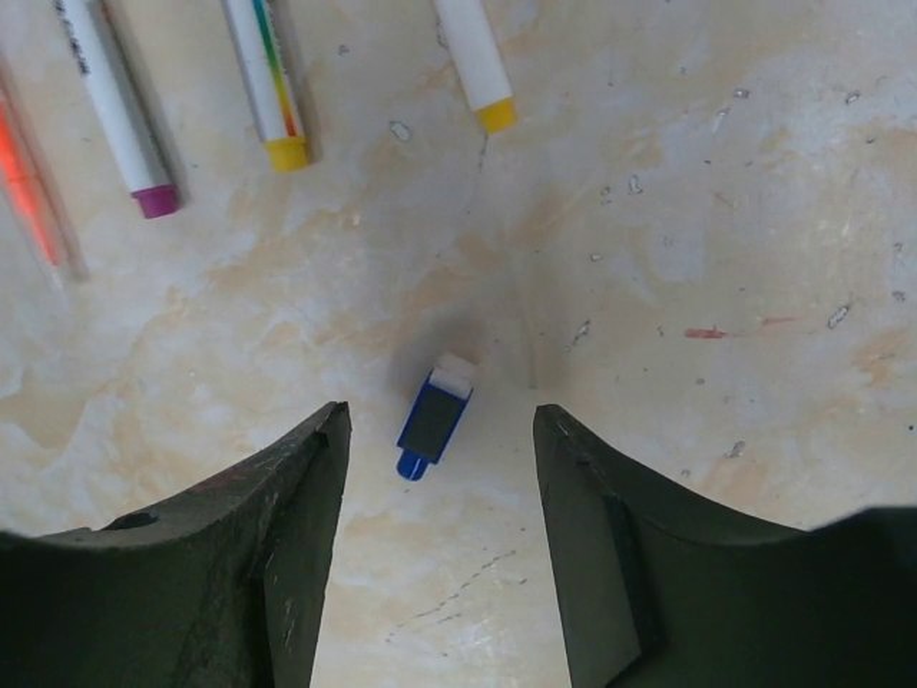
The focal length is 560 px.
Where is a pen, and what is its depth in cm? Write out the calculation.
Pixel: (93, 43)
Opposite edges: (98, 112), (138, 97)
Size in the image = sqrt((138 - 98)^2 + (112 - 97)^2) = 43 px
Physical size: about 1.0 cm
Depth = focal length * physical size / size in the image = 560 * 1.0 / 43 = 13.0 cm
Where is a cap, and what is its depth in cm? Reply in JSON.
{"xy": [288, 156], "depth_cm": 13.9}
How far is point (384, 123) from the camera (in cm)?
13.9
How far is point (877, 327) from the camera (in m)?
0.13
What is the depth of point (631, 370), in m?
0.15
